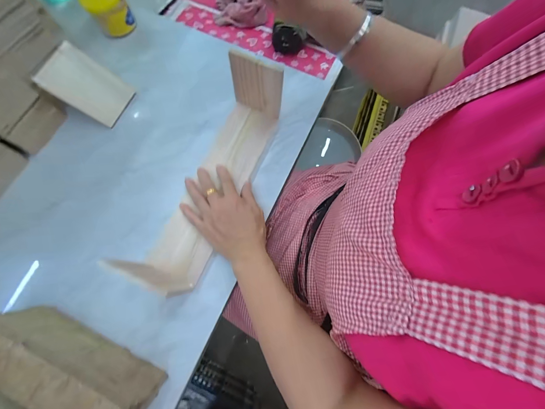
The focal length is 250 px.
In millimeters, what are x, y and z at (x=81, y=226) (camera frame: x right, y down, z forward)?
(-313, 36, 407)

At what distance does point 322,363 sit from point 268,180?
28.3 centimetres

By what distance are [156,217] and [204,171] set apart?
111mm

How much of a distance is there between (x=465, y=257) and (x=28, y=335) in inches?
17.12

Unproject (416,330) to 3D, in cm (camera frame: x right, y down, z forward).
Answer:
(8.0, 7.0, 13.9)

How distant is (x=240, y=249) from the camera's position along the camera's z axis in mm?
351

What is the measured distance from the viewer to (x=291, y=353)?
26.4cm

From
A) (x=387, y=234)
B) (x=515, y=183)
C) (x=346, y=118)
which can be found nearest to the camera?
(x=515, y=183)

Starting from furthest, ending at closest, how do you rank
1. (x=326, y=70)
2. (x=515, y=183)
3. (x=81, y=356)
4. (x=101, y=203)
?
1. (x=326, y=70)
2. (x=101, y=203)
3. (x=81, y=356)
4. (x=515, y=183)

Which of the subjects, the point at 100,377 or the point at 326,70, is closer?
the point at 100,377

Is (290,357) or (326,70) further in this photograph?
(326,70)

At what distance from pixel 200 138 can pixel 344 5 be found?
0.971 feet

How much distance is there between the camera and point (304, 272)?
0.385 meters

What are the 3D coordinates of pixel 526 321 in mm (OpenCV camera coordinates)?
(112, 52, 110)

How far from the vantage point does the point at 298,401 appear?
22.7 centimetres

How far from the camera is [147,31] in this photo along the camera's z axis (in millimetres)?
518

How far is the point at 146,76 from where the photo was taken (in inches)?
18.93

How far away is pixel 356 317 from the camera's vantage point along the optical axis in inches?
7.31

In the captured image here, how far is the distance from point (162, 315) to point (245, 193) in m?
0.220

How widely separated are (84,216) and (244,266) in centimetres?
29.0

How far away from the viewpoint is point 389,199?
7.27 inches

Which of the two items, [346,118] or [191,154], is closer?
[191,154]

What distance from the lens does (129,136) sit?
451 millimetres
